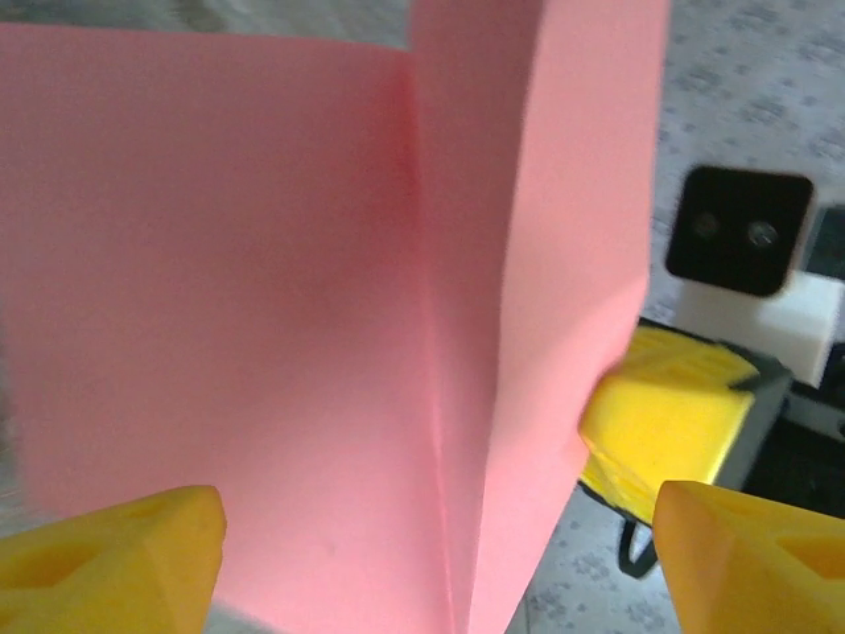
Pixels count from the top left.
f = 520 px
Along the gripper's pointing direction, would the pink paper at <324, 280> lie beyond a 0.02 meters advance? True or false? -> True
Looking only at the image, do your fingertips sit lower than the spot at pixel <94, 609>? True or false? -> False
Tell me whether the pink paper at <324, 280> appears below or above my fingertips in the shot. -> Above
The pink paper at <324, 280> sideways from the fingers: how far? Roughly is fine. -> Left: 3 centimeters
